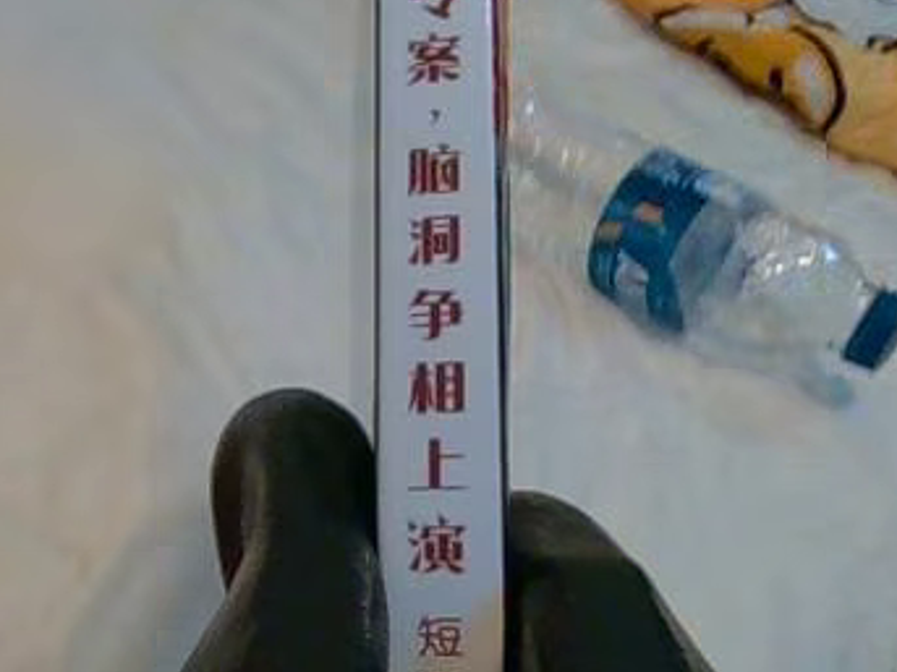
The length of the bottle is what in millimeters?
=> About 176 mm.
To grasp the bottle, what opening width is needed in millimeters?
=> About 64 mm.
